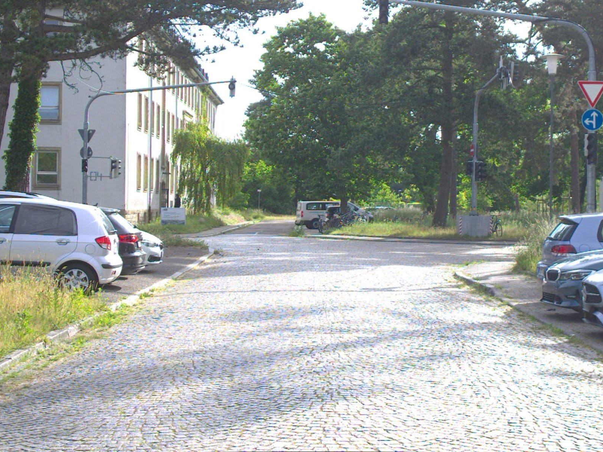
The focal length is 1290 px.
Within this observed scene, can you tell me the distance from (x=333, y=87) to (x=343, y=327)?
59780 mm

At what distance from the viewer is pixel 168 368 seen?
12082 millimetres

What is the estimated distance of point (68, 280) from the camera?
1728 cm

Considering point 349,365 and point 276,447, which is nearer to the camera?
point 276,447

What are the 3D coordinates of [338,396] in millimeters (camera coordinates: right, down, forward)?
(299, 1353, 10295)

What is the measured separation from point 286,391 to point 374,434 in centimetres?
199

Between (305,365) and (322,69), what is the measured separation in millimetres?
65262

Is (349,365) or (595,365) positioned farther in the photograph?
(595,365)

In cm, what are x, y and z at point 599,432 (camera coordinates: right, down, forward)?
(211, 145, 911)

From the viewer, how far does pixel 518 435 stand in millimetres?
8951

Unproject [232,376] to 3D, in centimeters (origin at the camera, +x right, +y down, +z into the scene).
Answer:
(-61, 133, 1144)

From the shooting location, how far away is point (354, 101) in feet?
244

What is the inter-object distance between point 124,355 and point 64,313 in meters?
2.22

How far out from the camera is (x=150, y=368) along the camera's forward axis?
12.1 m

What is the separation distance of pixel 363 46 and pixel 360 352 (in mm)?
52534

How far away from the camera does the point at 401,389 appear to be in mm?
10892

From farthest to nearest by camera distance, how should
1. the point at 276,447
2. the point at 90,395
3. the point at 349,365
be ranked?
the point at 349,365 → the point at 90,395 → the point at 276,447

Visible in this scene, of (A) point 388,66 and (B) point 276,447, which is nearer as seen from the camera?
(B) point 276,447

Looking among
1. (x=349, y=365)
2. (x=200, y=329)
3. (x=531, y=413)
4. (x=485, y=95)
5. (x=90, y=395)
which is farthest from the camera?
(x=485, y=95)

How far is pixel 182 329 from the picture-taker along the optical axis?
16.2 metres

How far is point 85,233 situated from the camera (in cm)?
1969

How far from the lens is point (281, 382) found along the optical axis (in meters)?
11.1

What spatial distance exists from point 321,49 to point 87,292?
61.6 meters
